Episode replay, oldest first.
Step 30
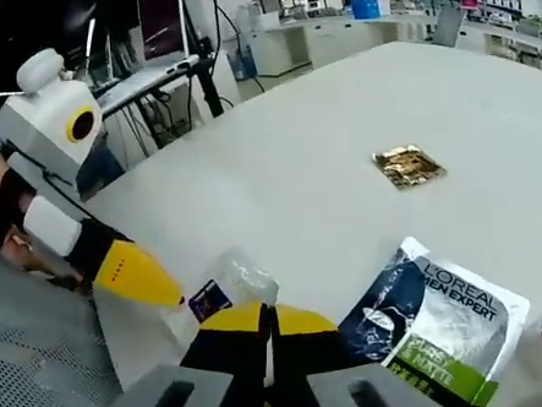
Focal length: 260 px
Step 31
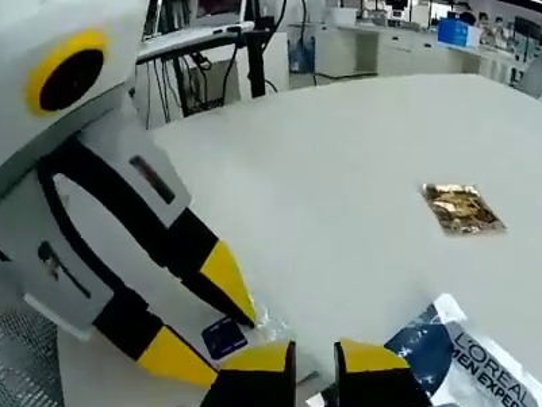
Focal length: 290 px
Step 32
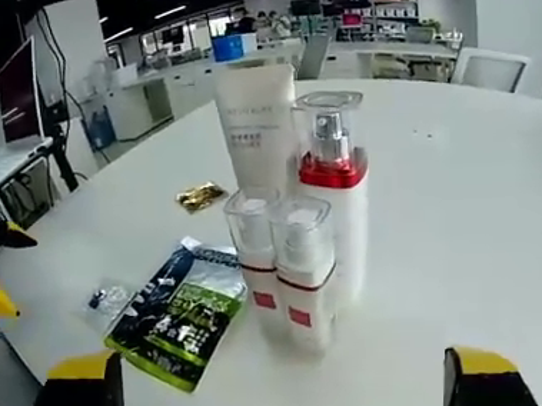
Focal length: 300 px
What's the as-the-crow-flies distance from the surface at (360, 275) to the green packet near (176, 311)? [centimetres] As the crow flies, the surface at (360, 275) to the green packet near (176, 311) is 16.5 cm.
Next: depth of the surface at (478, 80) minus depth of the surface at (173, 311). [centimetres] The camera's distance to the surface at (478, 80) is greater than its distance to the surface at (173, 311) by 63.5 cm.
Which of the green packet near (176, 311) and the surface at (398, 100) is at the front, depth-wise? Of the green packet near (176, 311) and the surface at (398, 100), the lower depth value goes to the green packet near (176, 311).
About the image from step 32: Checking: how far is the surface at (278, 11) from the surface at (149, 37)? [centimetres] distance from the surface at (278, 11) to the surface at (149, 37) is roughly 255.6 cm
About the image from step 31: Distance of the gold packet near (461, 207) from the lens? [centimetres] The range from the camera to the gold packet near (461, 207) is 20.4 cm.
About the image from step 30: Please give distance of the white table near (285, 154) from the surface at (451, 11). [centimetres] Between the white table near (285, 154) and the surface at (451, 11), the distance is 201.3 cm.
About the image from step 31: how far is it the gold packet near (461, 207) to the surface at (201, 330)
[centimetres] Going straight from the gold packet near (461, 207) to the surface at (201, 330) covers 22.1 cm.
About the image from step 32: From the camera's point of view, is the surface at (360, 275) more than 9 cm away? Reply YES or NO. YES
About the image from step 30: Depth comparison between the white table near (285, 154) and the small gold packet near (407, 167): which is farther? From the camera's viewpoint, the farther of the white table near (285, 154) and the small gold packet near (407, 167) is the white table.
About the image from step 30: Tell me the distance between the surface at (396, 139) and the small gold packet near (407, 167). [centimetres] Going straight from the surface at (396, 139) to the small gold packet near (407, 167) covers 6.1 cm.
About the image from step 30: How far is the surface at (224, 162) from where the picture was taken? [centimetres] The estimated depth of the surface at (224, 162) from the camera is 34.0 cm.
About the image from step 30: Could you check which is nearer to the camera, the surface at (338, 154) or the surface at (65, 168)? Looking at the surface at (338, 154) and the surface at (65, 168), the camera sits closer to the surface at (65, 168).
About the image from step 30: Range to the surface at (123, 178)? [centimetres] The z-distance from the camera to the surface at (123, 178) is 39.9 cm.
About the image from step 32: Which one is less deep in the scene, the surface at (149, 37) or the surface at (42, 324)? Measured from the camera, the closer of the surface at (149, 37) and the surface at (42, 324) is the surface at (42, 324).
